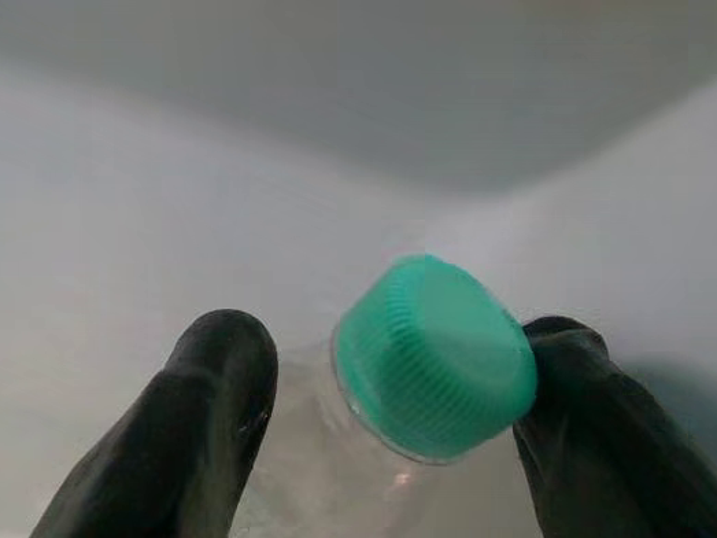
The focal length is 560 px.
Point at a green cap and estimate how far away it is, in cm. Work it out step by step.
Pixel: (433, 360)
Opposite edges: (364, 295), (501, 431)
Span in the image = sqrt((501 - 364)^2 + (431 - 295)^2) = 193 px
True span ≈ 3.0 cm
Depth = focal length * true span / span in the image = 560 * 3.0 / 193 = 8.7 cm
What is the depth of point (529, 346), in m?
0.090
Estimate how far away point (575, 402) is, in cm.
7.7
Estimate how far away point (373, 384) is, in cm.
8.6
